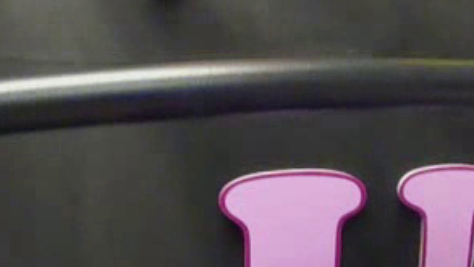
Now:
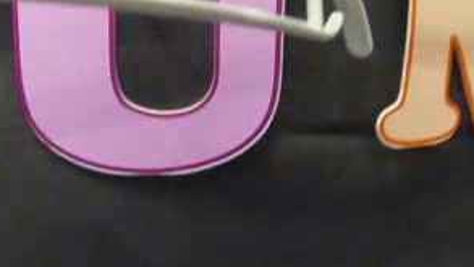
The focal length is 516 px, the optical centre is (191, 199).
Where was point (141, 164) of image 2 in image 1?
out of view
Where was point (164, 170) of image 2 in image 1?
out of view
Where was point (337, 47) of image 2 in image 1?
out of view
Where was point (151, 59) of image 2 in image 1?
out of view
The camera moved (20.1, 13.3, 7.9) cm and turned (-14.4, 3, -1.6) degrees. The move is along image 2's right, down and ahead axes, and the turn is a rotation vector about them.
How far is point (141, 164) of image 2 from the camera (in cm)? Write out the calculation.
Match in image 1: out of view, so can't triangulate
Estimated depth ≈ 48.6 cm
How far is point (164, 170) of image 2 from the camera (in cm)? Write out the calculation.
Match in image 1: out of view, so can't triangulate
Estimated depth ≈ 49.0 cm
